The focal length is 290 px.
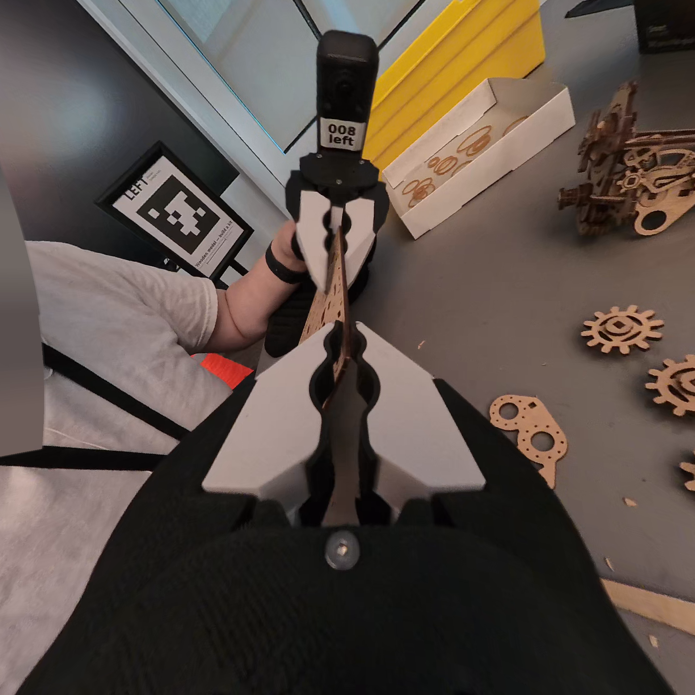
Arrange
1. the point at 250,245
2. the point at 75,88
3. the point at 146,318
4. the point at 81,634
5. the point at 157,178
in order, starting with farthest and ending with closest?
the point at 250,245, the point at 75,88, the point at 157,178, the point at 146,318, the point at 81,634

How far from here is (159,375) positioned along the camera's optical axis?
0.336 metres

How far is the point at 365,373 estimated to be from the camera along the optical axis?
0.332ft

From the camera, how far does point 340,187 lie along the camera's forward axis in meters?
0.257

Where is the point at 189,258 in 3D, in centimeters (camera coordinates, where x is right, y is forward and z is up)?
(-44.6, 82.1, 25.1)

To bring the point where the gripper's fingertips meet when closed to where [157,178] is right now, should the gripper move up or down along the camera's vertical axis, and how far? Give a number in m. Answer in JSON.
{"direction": "up", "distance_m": 0.430}

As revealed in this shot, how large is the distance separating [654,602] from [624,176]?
193 millimetres

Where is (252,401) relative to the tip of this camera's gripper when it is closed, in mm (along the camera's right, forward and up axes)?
(-27, -66, -29)

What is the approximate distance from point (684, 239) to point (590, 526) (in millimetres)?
159

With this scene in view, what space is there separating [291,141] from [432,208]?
8.996 ft

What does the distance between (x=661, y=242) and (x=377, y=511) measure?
227mm

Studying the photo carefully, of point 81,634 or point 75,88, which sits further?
point 75,88

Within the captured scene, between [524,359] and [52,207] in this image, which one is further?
[52,207]

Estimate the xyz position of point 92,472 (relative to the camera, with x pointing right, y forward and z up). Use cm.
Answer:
(-20.3, 23.2, -10.0)

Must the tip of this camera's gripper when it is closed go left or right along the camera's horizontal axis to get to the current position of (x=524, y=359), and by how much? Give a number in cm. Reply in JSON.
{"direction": "right", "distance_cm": 11.0}

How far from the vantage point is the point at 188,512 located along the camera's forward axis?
6.0 cm

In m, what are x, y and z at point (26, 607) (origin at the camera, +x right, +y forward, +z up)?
(-0.195, 0.177, -0.158)

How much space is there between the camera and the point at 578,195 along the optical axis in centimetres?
18.1

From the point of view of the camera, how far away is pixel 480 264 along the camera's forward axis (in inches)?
9.80

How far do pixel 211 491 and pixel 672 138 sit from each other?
0.229 metres

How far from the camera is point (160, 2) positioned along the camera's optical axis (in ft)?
6.366

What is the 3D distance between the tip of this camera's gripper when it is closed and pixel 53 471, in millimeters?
249

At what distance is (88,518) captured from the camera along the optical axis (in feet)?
0.707

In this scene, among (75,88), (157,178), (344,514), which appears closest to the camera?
(344,514)

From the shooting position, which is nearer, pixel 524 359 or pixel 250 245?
pixel 524 359

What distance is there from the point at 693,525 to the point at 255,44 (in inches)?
121.51

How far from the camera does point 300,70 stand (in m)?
2.178
